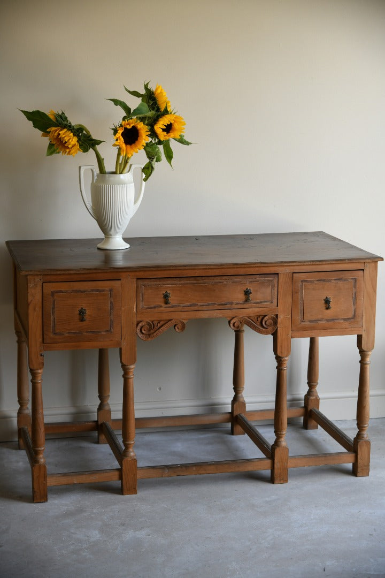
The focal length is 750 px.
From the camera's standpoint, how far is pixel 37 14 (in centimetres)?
309

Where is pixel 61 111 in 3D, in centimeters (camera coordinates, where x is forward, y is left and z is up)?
(302, 53, 71)

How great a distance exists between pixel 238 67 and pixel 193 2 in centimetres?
33

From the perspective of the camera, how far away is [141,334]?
2799 mm

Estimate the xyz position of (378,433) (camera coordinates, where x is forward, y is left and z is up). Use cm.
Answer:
(352, -87, -67)

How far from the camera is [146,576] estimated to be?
2.35 m

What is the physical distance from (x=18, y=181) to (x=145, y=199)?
0.55 meters

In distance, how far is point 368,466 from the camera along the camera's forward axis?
308cm

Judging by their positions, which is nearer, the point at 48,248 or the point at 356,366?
the point at 48,248

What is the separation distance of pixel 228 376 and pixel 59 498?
1.06 meters

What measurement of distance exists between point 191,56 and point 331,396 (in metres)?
1.73

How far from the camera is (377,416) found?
373cm

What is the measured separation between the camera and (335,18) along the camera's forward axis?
3350mm

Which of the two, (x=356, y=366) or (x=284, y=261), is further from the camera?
(x=356, y=366)

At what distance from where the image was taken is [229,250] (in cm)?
302

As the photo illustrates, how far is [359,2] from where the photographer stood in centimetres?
336

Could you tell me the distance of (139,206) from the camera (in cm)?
333

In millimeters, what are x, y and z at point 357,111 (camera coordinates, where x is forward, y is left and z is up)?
(3455, -757, 816)

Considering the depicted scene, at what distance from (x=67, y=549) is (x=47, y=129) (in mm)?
1527

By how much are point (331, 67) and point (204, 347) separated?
1.40 metres

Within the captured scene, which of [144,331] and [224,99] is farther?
[224,99]
